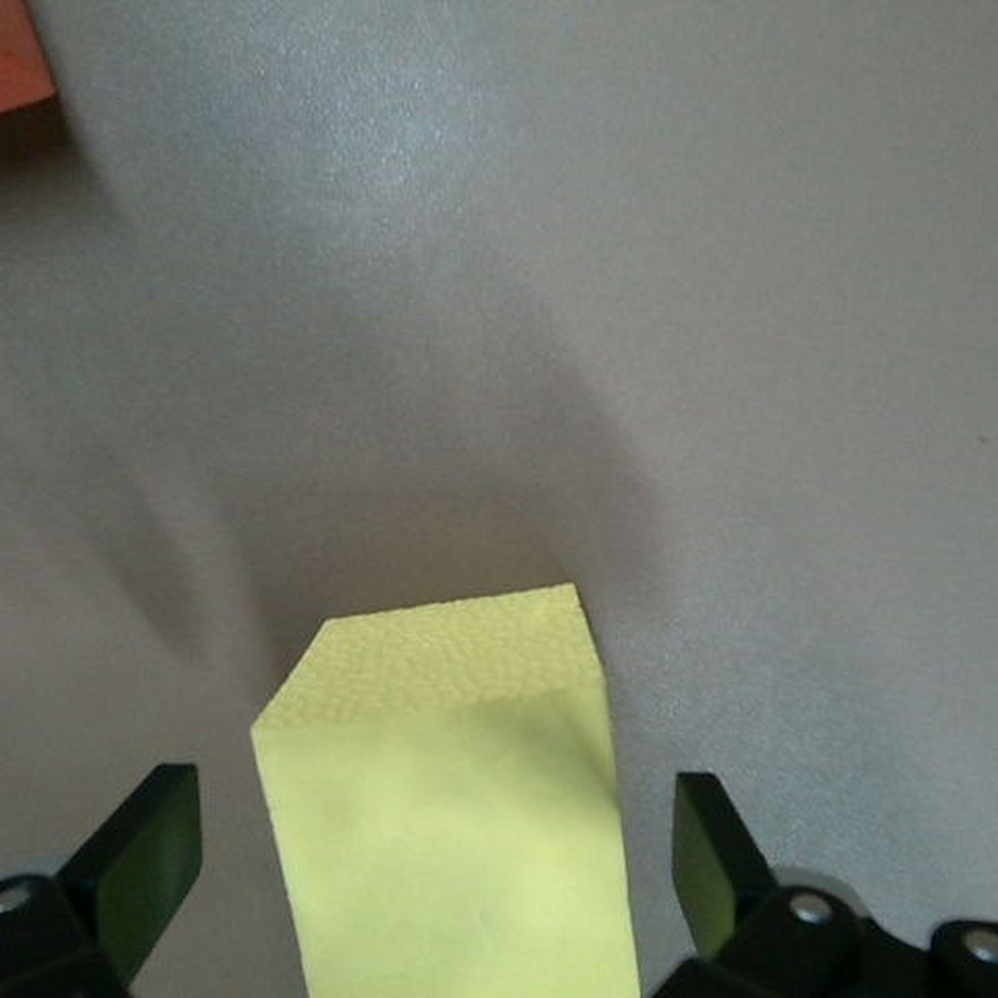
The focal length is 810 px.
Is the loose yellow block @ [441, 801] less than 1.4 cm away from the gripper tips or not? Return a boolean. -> false
